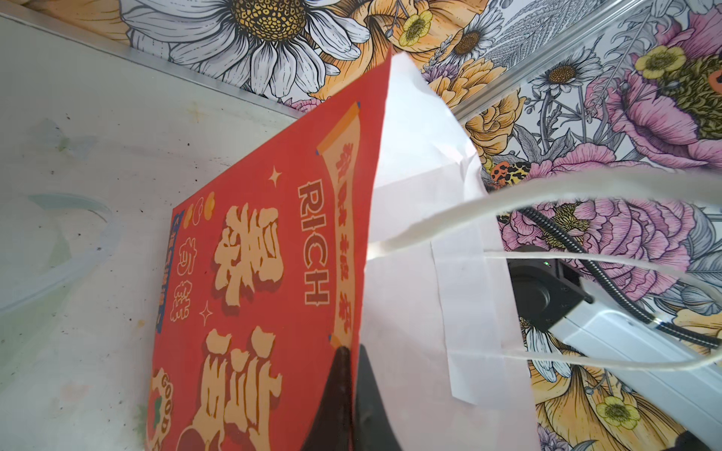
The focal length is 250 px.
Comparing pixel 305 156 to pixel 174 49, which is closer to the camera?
pixel 305 156

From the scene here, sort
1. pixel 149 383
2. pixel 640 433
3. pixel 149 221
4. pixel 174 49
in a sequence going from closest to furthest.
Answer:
pixel 149 383
pixel 149 221
pixel 174 49
pixel 640 433

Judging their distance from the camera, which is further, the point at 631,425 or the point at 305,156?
the point at 631,425

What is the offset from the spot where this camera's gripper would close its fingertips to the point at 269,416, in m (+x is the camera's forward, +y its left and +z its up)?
(0.014, 0.034, -0.029)

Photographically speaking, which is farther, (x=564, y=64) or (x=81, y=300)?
(x=564, y=64)

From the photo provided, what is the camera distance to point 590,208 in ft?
1.869

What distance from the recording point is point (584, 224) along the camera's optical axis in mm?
575

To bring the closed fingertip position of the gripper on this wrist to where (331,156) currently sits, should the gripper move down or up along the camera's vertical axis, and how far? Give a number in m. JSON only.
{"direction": "up", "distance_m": 0.075}

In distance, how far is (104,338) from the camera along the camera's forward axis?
22.8cm

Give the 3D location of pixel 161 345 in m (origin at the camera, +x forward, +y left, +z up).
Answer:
(0.213, 0.160, -0.101)

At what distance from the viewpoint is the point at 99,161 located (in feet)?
0.888

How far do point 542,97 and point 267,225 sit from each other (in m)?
0.772

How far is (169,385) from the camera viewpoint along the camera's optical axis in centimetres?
19.1

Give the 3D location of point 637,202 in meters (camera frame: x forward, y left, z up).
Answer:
(0.522, -0.591, 0.028)

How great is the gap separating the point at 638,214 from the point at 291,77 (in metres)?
0.747

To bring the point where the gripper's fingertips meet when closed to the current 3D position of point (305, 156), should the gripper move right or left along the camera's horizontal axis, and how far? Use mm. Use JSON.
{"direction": "left", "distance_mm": 20}

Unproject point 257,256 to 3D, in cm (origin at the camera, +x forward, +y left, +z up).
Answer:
(13.3, 5.0, -1.9)

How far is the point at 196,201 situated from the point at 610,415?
2.859 ft

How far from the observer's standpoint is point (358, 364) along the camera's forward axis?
8.1 cm

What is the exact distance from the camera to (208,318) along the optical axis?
0.530 ft

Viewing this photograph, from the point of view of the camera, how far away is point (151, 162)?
30.6 cm

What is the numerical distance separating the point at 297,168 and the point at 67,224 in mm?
269

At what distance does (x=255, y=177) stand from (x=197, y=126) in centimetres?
29.0

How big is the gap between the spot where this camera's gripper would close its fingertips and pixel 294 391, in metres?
0.026

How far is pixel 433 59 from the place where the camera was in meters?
0.539

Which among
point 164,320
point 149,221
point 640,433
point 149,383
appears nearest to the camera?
point 164,320

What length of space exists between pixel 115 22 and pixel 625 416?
43.31 inches
